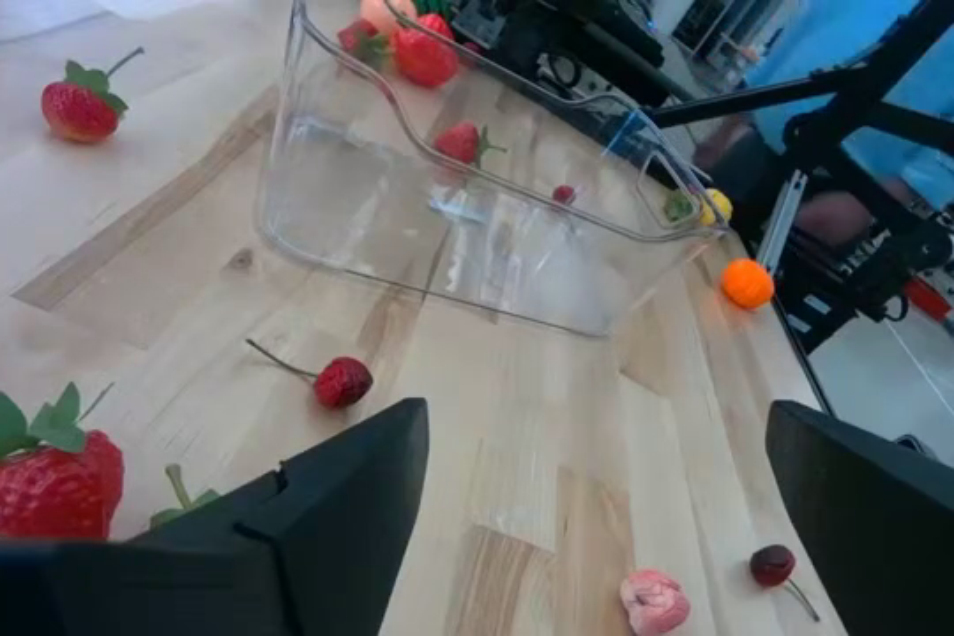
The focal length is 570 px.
> In which lateral direction, left or right, does the strawberry @ (82,108) sit relative to the gripper?
left
> Advance the TCP 5 centimetres along its approach direction: would it remain short of the strawberry @ (82,108)? True or false?
true
